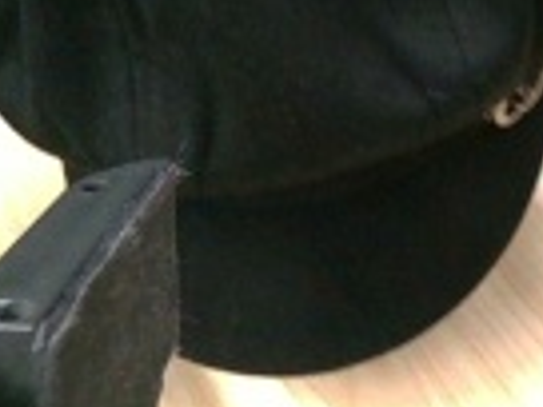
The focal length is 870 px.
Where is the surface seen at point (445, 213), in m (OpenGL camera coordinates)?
(0.050, -0.003, -0.244)

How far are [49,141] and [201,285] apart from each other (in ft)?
0.198

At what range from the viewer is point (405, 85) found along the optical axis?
0.666ft

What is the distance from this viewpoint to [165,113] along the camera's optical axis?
0.213 meters

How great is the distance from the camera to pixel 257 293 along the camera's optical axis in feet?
0.834

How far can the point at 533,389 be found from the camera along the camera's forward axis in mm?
315

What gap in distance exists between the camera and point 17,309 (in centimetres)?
7.1

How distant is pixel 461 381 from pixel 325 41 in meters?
0.173

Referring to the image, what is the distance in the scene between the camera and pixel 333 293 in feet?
0.827

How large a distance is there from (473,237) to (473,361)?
0.093 m

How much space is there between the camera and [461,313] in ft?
1.115

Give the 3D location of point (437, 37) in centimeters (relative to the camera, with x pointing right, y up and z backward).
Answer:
(3.9, 3.9, -19.9)

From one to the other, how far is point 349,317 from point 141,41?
10.1cm

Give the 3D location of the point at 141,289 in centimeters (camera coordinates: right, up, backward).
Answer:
(-1.2, -0.8, -8.7)

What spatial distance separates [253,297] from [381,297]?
0.037 metres

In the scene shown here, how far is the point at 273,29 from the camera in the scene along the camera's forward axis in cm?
19.9

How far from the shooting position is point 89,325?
7.5 cm

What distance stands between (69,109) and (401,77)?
84 millimetres
